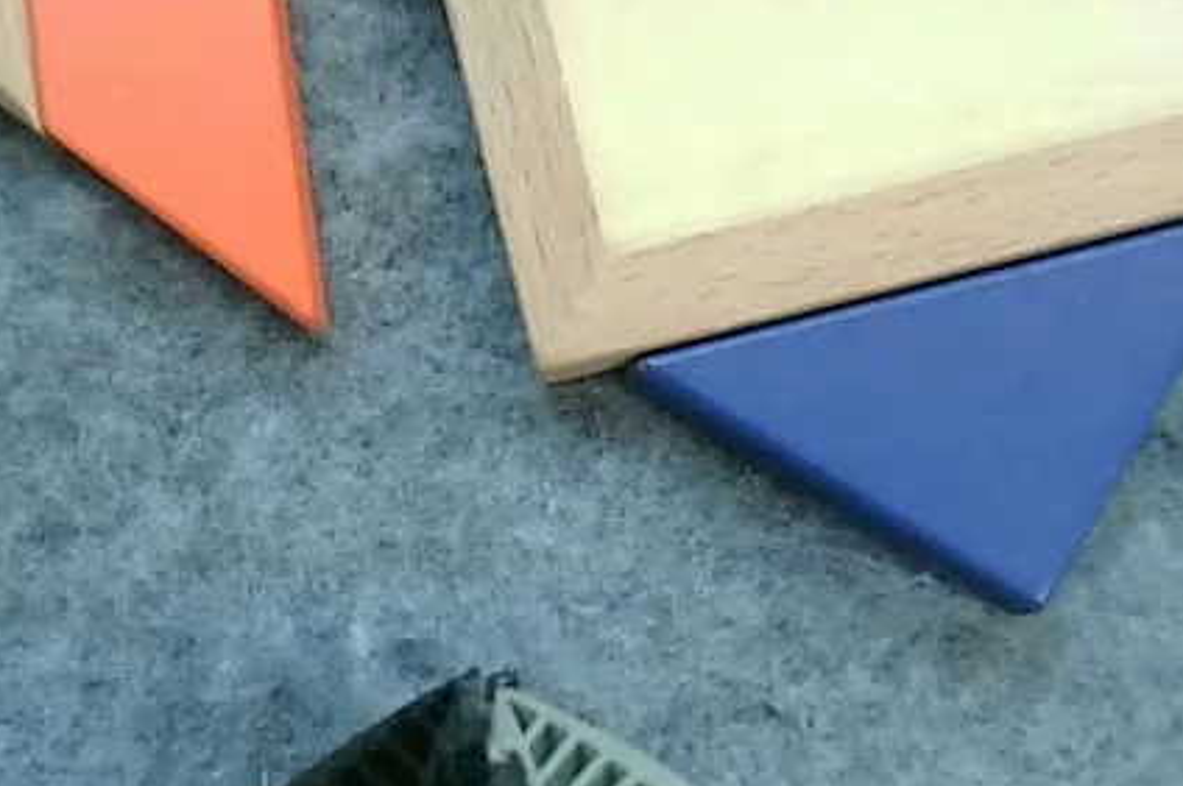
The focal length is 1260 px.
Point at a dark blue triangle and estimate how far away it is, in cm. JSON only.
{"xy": [969, 413], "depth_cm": 12.3}
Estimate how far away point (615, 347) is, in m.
0.125
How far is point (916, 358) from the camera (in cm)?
12.4
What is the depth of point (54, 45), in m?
0.128
